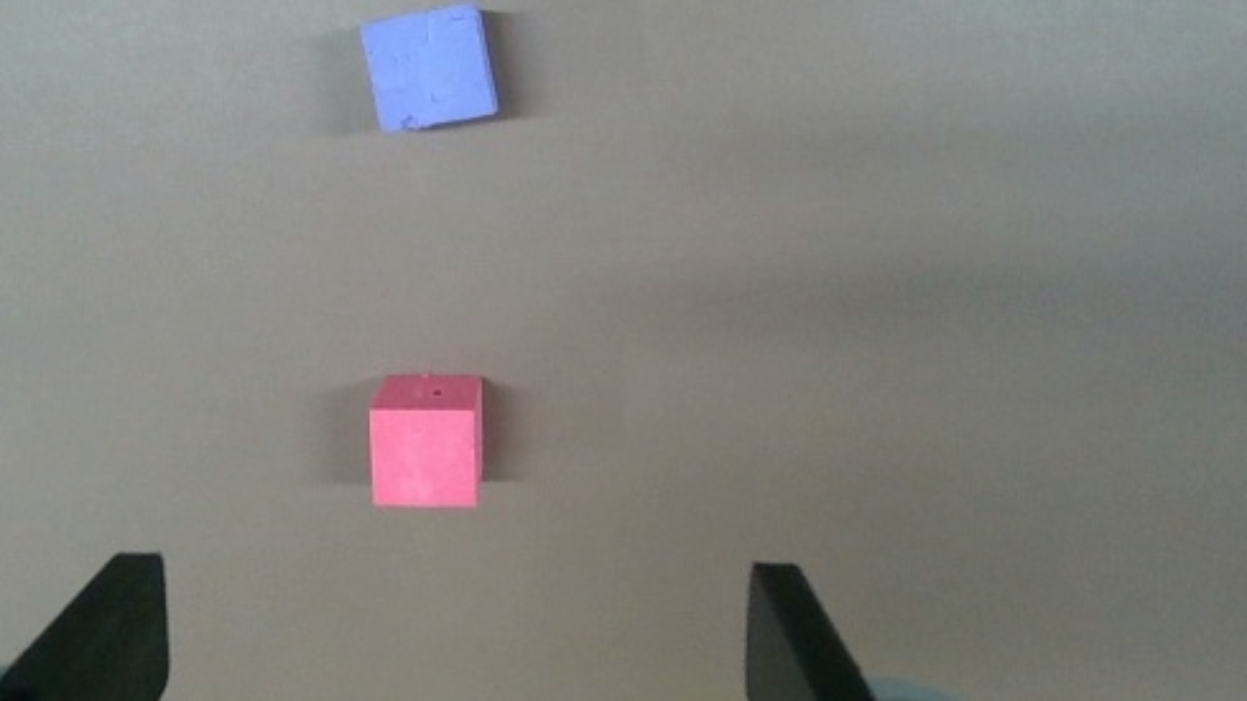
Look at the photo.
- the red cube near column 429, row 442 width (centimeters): 6.4
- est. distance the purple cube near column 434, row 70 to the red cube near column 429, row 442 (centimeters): 20.8
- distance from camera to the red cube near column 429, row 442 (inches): 22.1
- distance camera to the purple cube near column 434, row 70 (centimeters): 52.3
